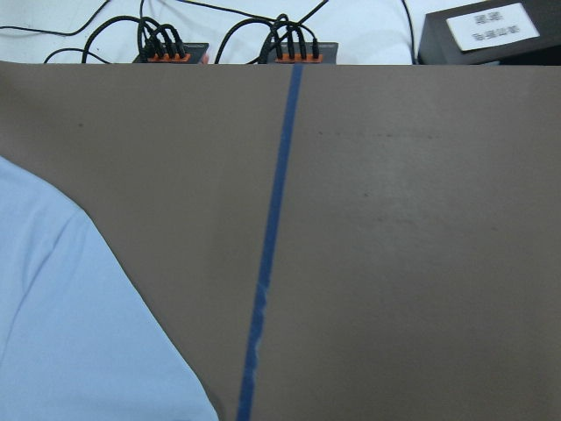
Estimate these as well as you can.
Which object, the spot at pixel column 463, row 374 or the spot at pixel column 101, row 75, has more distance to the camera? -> the spot at pixel column 101, row 75
